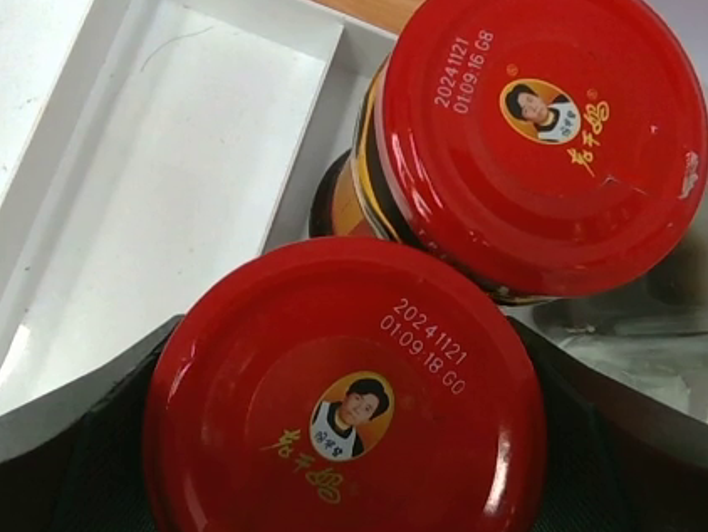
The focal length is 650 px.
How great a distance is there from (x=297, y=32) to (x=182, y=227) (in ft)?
0.275

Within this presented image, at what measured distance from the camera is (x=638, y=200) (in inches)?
4.62

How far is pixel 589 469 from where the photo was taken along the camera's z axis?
94mm

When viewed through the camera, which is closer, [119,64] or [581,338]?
[581,338]

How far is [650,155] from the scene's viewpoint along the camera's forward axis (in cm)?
11.9

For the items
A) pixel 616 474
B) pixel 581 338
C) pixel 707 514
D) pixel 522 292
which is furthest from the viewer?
pixel 581 338

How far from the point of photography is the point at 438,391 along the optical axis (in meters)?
0.102

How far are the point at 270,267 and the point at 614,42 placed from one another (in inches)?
3.04

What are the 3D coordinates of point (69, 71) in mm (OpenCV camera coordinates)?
(-95, -65, 214)

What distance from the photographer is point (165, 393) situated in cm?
9.8

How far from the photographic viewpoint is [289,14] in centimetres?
22.9

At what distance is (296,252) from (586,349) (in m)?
0.141

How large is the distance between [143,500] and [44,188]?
0.152 m

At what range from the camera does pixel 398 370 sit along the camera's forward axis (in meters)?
0.102

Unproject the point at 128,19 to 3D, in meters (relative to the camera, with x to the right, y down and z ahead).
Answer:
(-0.084, -0.091, 0.237)

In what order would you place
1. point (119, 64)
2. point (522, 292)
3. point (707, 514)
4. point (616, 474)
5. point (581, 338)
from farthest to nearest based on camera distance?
point (119, 64) → point (581, 338) → point (522, 292) → point (616, 474) → point (707, 514)

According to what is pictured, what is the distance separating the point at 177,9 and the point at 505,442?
213 millimetres

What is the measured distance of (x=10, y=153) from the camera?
0.229 metres

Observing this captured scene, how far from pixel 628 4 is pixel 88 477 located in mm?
123

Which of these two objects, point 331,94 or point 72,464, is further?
point 331,94

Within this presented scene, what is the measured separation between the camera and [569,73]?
0.118 meters

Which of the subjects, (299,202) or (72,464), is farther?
(299,202)

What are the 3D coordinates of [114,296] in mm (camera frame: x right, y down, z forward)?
(-85, 11, 230)
